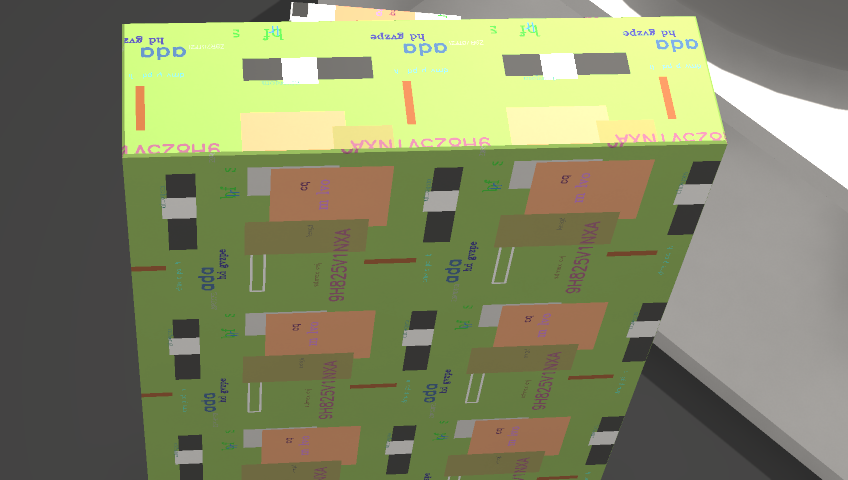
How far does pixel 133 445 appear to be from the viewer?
31.26 inches

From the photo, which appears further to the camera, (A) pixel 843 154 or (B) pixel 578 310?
(A) pixel 843 154

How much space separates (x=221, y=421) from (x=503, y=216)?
153 mm

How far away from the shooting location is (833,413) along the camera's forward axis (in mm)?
824

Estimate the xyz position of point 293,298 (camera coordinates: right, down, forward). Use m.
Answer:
(-0.043, 0.019, 0.579)

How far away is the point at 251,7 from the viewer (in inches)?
37.50

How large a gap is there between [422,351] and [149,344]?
9.5cm

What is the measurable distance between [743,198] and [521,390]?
0.289 metres

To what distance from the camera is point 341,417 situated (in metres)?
0.649

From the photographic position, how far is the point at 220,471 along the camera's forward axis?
674 mm

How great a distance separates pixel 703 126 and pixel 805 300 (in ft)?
1.141

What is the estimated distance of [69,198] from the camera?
869 mm

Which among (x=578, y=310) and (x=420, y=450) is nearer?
(x=578, y=310)

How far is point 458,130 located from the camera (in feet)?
1.721

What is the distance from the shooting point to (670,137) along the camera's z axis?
0.530 metres

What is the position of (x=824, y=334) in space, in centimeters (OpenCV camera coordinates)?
(19.5, 4.6, 85.0)

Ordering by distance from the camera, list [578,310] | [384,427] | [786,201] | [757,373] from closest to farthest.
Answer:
[578,310] → [384,427] → [757,373] → [786,201]

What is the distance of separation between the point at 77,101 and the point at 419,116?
41.9 cm

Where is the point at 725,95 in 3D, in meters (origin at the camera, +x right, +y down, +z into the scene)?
(0.122, -0.059, 0.710)

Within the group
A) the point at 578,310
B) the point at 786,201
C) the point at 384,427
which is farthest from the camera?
the point at 786,201

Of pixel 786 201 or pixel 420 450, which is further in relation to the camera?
pixel 786 201

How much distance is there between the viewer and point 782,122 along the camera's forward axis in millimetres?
704
